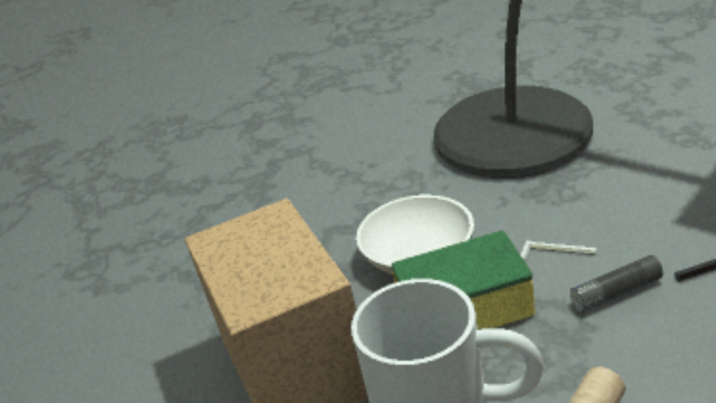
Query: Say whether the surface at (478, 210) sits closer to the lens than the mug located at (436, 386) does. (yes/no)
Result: No
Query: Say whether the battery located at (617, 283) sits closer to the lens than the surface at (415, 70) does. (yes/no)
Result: Yes
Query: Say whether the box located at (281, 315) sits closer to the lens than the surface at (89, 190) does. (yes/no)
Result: Yes
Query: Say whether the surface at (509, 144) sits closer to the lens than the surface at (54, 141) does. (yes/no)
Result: Yes
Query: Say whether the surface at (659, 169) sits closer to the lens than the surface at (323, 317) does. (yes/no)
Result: No
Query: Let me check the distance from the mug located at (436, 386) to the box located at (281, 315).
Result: Best guess: 9.8 cm.
